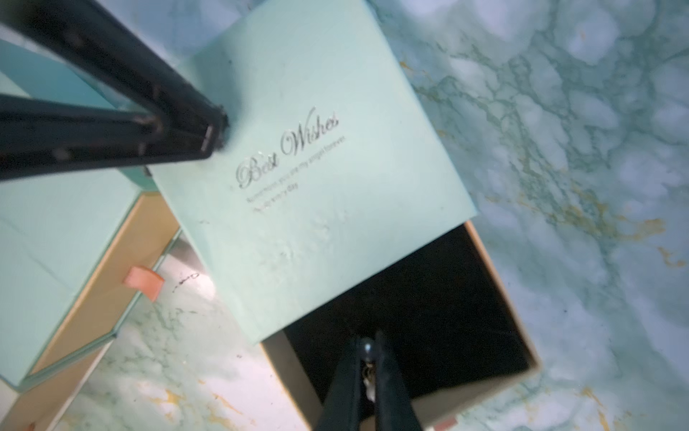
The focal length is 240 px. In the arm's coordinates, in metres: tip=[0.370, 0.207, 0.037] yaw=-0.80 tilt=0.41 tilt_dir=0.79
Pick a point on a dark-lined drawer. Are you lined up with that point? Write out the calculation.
Dark-lined drawer: at (429, 298)
Going straight down, the gripper lands at: (359, 348)
Offset right in the picture ≈ 0.025 m
Offset up in the picture ≈ 0.022 m
Picture right, in the arm's axes = (cos(yaw), sin(yaw)) = (cos(-0.80), sin(-0.80)) = (0.697, -0.717)
Picture up, in the arm's axes = (-sin(yaw), cos(yaw)) = (0.717, 0.697)
Move = offset right * picture right + offset up * picture up = 0.025 * (0.697, -0.717) + 0.022 * (0.717, 0.697) = (0.033, -0.003) m
Target = tip + move = (0.370, 0.207) + (0.033, -0.003) = (0.403, 0.204) m
Distance to move = sqrt(0.033^2 + (-0.003)^2) = 0.033 m
Lined up (within 0.02 m)? 0.033 >= 0.02, so no
